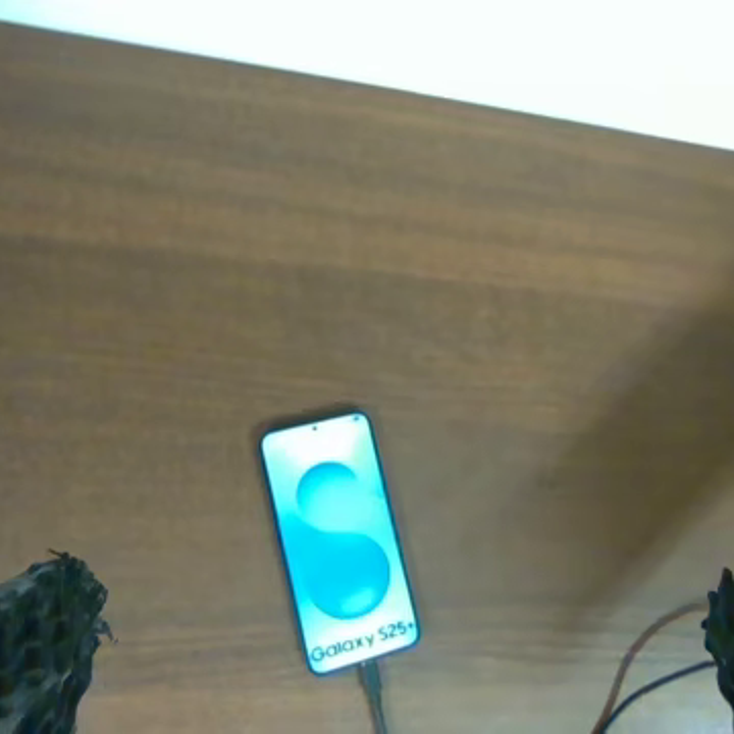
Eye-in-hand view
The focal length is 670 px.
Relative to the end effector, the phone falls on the left.
